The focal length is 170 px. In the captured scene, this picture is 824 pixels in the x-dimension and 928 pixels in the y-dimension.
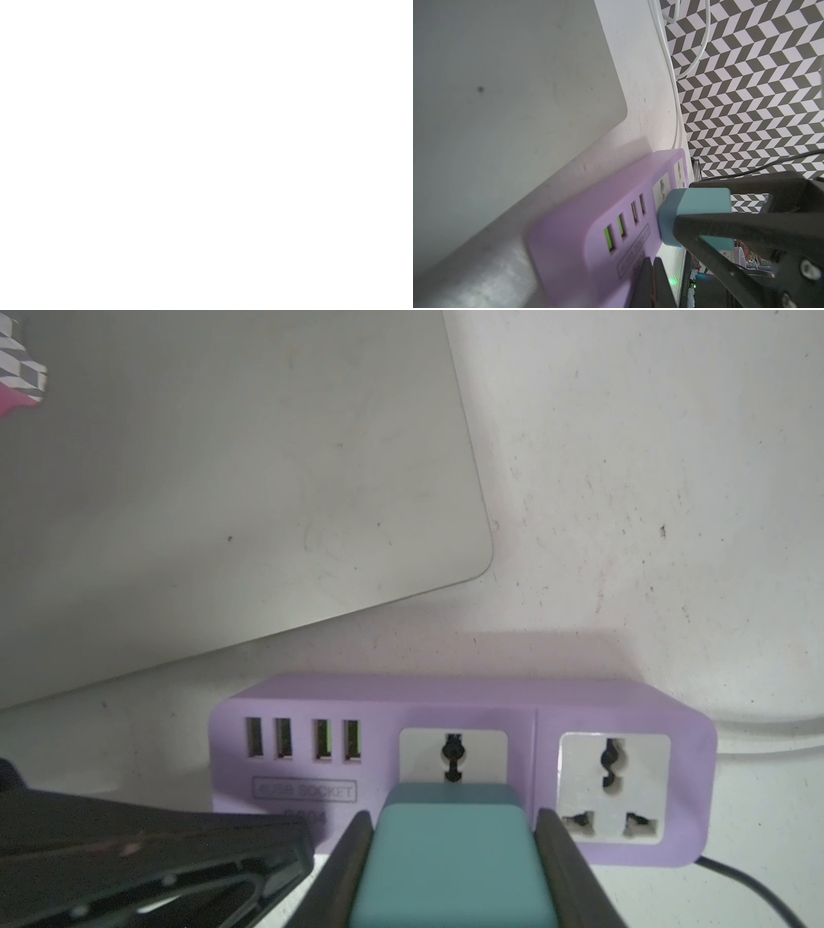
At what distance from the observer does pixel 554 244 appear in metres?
0.069

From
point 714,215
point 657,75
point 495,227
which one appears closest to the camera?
point 495,227

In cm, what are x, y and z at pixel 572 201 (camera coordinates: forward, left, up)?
(9.2, 2.3, -2.3)

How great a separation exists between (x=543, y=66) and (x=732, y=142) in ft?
1.509

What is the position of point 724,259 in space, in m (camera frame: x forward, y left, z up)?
(0.091, -0.062, -0.058)

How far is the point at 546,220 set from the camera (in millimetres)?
80

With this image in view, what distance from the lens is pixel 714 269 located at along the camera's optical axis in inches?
3.59

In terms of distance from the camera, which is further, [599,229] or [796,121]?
[796,121]

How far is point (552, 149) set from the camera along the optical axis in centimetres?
7.7

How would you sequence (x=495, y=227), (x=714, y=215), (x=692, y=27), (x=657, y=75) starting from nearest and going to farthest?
(x=495, y=227)
(x=714, y=215)
(x=657, y=75)
(x=692, y=27)

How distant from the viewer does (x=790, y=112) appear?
32.1 centimetres

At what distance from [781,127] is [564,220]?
1.560 feet

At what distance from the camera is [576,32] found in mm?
95

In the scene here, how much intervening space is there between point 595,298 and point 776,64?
429 mm

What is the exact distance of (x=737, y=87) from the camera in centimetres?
33.8

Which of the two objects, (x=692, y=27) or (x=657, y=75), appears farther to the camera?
(x=692, y=27)

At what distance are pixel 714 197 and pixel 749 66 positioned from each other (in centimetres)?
32.7

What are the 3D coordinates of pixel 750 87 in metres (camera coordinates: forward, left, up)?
(0.328, -0.270, 0.129)

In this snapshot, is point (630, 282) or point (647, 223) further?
point (647, 223)

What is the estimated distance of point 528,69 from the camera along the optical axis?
73 mm

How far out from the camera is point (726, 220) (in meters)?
0.083

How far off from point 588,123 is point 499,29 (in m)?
0.046

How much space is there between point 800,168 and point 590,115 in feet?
1.784
